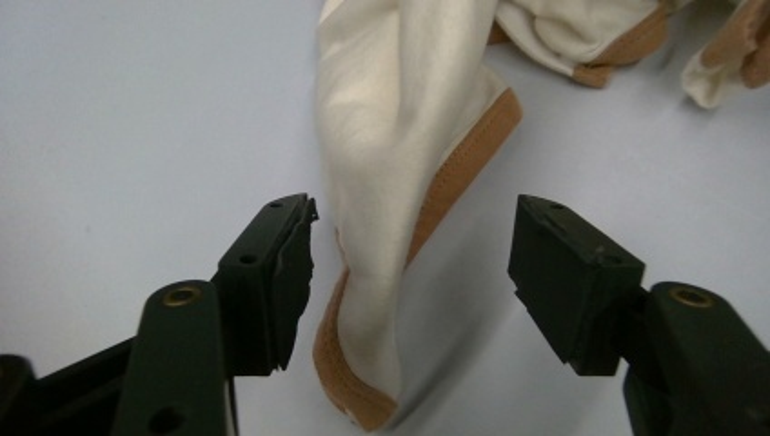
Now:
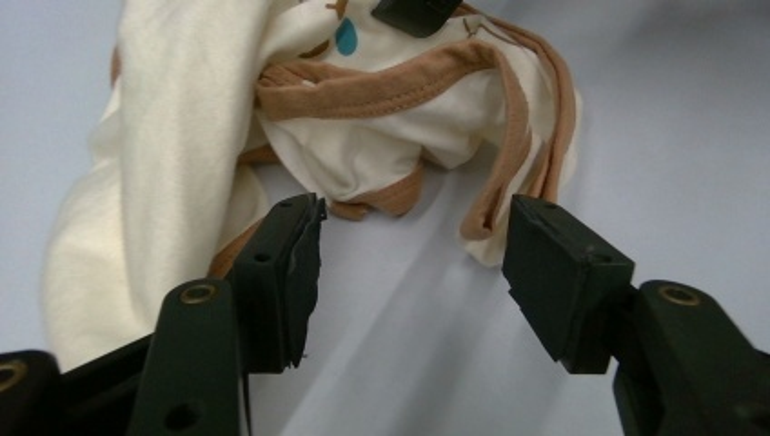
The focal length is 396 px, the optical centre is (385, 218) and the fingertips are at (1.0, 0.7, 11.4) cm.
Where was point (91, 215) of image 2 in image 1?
[351, 76]
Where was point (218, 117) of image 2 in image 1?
out of view
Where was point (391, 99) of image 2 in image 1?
out of view
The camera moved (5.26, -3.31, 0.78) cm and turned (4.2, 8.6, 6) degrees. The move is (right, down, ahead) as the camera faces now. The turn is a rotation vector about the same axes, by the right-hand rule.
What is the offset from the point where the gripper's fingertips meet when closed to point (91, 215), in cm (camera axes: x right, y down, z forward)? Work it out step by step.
Match in image 1: (351, 76)
Lens distortion: small
Without the rotation = (351, 76) rotated by (-4.2, -8.6, -6) degrees = (278, 112)
Parallax in x = 278 - 91 = 187 px
Pixels from centre = 278 - 385 = -107 px
Depth = (focal length × move right - pixels from centre × move ahead) / parallax = (396 × 5.26 - (-107) × 0.78) / 187 = (2082.96 - (-83.46)) / 187 = 2166.42 / 187 = 11.6 cm
Right of the camera = (x - centre x) × depth / focal length = (91 - 385) × 11.6 / 396 = -8.6 cm
Down from the camera = (y - centre y) × depth / focal length = (215 - 218) × 11.6 / 396 = -0.1 cm
Offset = (right, down, depth) - fingertips = (-8.6, -0.1, 11.6) - (1.0, 0.7, 11.4) = (-9.6, -0.8, 0.2) cm
Between the fingers? no
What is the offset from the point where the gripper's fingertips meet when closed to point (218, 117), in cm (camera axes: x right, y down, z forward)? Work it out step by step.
Match in image 1: out of view, so can't triangulate
Estimated depth ≈ 11.3 cm
Right of the camera = (x - centre x) × depth / focal length = (218 - 385) × 11.3 / 396 = -4.8 cm
Down from the camera = (y - centre y) × depth / focal length = (117 - 218) × 11.3 / 396 = -2.9 cm
Offset = (right, down, depth) - fingertips = (-4.8, -2.9, 11.3) - (1.0, 0.7, 11.4) = (-5.8, -3.6, -0.1) cm
Between the fingers? no
